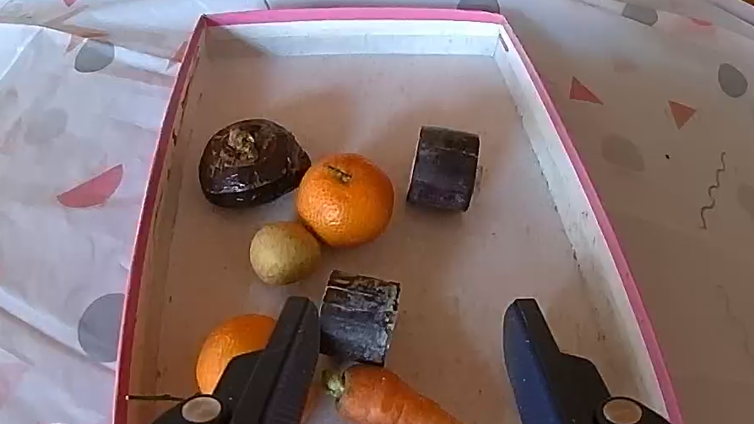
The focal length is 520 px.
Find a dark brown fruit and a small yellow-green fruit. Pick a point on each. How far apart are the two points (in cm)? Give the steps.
Dark brown fruit: at (250, 163), depth ≈ 21.1 cm
Small yellow-green fruit: at (284, 253), depth ≈ 18.8 cm
Gap across the image ≈ 4.0 cm
Depth gap = 21.1 − 18.8 = 2.3 cm
Distance = √(gap across the image² + depth gap²) = √(4.0² + 2.3²) = 4.6 cm
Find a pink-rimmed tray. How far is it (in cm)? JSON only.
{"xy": [497, 290], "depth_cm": 21.2}
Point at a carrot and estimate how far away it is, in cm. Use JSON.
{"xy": [409, 412], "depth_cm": 15.9}
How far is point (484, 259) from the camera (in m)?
0.222
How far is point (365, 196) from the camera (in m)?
0.198
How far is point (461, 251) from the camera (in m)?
0.224
